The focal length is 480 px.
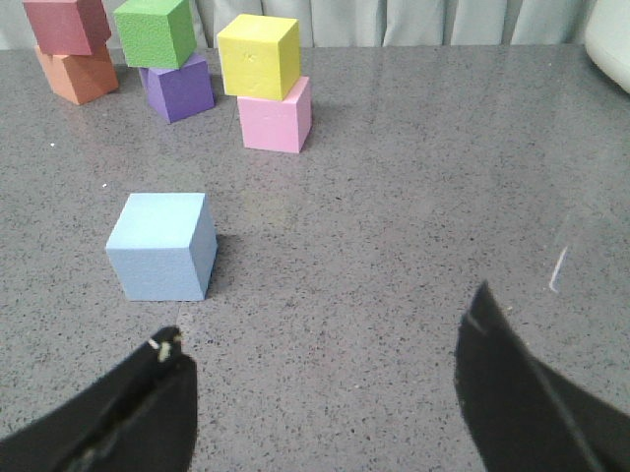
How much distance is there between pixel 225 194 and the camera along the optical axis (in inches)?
18.56

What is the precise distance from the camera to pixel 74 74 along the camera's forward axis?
0.58 m

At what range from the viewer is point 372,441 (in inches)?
11.49

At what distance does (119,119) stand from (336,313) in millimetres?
380

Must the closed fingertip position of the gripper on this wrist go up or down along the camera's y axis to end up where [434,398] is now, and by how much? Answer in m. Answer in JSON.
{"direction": "down", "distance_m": 0.079}

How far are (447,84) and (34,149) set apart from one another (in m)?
0.50

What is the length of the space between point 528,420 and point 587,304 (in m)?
0.33

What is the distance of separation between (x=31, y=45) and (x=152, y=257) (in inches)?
22.97

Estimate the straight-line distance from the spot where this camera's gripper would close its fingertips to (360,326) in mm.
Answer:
242

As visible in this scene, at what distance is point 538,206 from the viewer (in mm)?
448

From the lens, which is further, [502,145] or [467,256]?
[502,145]

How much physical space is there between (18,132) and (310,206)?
1.193 feet

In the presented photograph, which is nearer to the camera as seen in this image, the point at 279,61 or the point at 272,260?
the point at 272,260

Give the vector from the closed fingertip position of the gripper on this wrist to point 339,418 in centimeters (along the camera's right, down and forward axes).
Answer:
(1.4, 8.8, 18.6)

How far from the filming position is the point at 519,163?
49.7cm

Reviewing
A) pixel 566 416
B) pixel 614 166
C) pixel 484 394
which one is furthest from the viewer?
pixel 614 166

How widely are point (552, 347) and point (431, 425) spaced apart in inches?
4.23

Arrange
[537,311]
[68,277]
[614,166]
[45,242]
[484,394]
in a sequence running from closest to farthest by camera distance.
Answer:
[484,394] → [537,311] → [68,277] → [45,242] → [614,166]

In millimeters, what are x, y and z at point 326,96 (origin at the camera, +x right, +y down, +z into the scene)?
(18, -161, 612)

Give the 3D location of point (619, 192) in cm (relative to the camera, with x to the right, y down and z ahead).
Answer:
(28.9, -3.0, 46.0)

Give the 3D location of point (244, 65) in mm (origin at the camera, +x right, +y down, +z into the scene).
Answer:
(-64, -153, 467)

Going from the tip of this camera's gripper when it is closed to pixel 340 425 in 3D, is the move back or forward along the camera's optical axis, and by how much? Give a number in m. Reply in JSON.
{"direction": "forward", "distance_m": 0.183}

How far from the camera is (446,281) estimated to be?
1.256ft

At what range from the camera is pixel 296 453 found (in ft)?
0.94

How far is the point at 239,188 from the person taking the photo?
1.566 feet

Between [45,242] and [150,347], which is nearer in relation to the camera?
[150,347]

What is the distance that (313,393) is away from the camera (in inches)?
12.38
